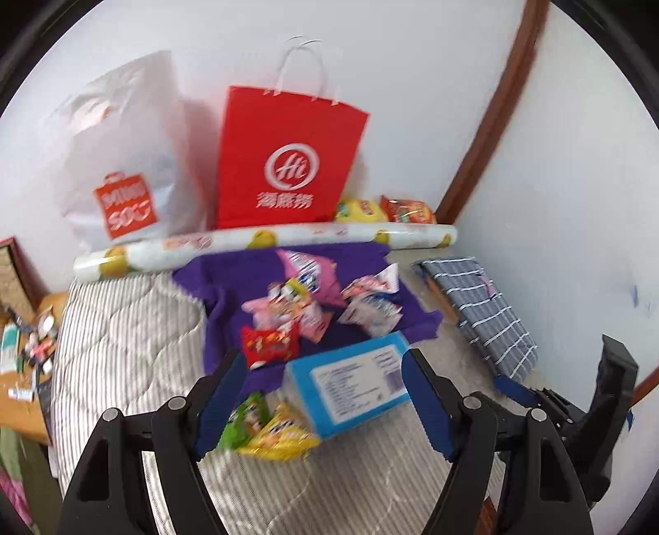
In this picture, how far from the camera is the surface at column 136, row 135 (cm)? Format: JSON
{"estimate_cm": 20.0}
Estimate, in the real 3D scene, the distance from the surface at column 136, row 135 to the surface at column 192, row 280. Report lengths in cm. Format: JSON
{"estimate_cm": 21.8}
Estimate the camera's range to the surface at column 162, row 149. Report lengths in cm. Format: JSON
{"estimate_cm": 23.7}
Looking at this photo, is the surface at column 442, row 150 farther from the camera than the surface at column 308, row 308? Format: JSON
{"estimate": true}
Does the camera see the surface at column 371, row 271 from a shorter distance than the surface at column 192, row 280? Format: JSON
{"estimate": false}
